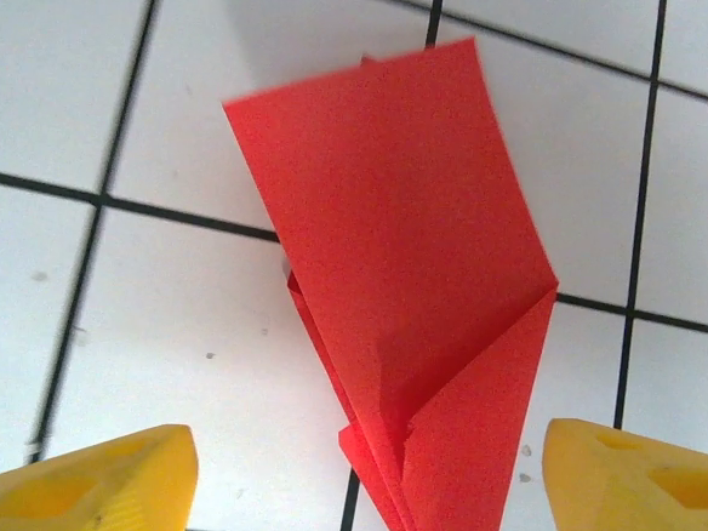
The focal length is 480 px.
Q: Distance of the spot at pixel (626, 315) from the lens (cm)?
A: About 18.9 cm
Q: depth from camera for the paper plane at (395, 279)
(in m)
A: About 0.152 m
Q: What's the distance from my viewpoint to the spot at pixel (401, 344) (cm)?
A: About 15.0 cm
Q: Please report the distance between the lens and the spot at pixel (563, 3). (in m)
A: About 0.198 m
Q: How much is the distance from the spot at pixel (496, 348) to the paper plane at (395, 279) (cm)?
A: About 4.5 cm
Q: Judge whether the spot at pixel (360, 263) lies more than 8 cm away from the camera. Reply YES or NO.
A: YES
